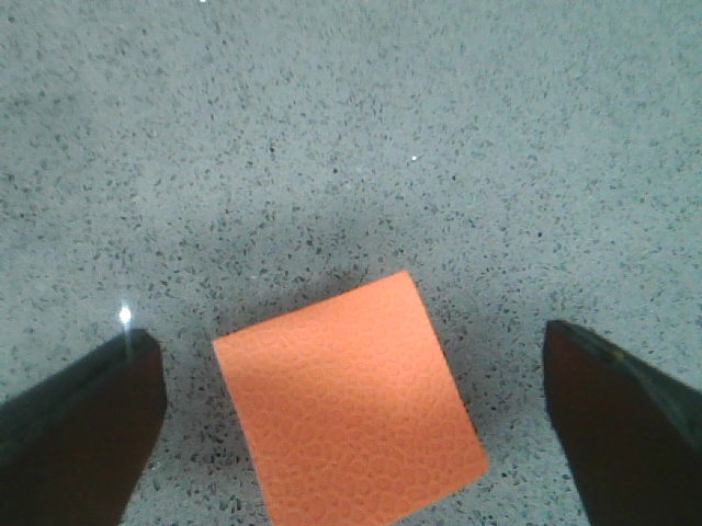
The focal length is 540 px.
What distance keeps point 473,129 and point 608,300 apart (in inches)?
3.84

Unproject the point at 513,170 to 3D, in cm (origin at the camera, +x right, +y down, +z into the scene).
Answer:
(7.6, -3.2, 25.2)

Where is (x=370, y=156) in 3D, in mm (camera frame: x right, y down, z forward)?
(8, -37, 242)

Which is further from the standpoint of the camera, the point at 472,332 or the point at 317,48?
the point at 317,48

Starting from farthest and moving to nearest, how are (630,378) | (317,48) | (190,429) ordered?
(317,48), (190,429), (630,378)

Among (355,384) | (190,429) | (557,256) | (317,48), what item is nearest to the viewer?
(355,384)

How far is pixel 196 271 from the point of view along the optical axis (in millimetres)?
211

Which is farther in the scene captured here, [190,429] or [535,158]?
[535,158]

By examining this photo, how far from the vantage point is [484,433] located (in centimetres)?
20.6

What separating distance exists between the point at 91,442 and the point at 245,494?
125 millimetres

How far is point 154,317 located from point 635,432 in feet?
0.56

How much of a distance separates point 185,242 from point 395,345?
4.12 inches

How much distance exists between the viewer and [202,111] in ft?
0.78

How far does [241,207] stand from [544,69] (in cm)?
17.1

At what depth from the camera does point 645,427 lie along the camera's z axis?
7.2cm

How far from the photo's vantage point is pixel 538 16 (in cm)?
29.1

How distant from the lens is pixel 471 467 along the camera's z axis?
0.465 ft

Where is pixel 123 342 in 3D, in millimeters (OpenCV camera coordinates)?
(-37, 17, 88)

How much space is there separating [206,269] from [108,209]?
46mm

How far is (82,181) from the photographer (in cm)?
21.7

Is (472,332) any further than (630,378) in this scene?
Yes

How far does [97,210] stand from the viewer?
0.21 meters

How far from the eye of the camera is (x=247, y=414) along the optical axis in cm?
13.8
